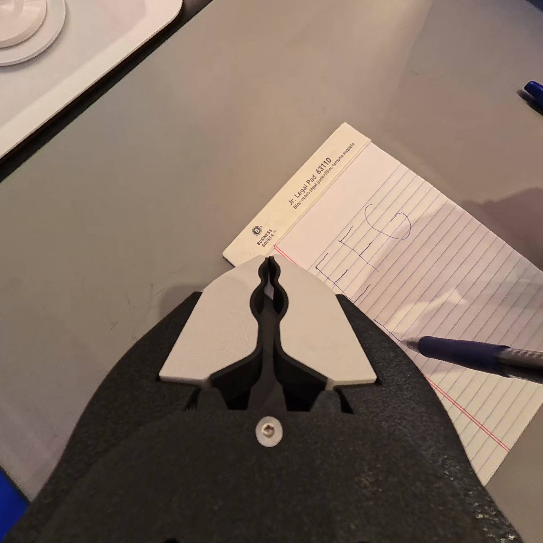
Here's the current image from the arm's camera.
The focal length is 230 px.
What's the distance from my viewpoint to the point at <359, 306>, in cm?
14.4 cm
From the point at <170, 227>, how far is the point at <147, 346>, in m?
0.101 m
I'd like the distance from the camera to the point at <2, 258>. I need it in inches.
5.9 in
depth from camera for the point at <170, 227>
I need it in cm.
15.3 cm
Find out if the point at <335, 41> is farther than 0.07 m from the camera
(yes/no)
yes
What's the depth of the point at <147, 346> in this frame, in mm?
72 mm
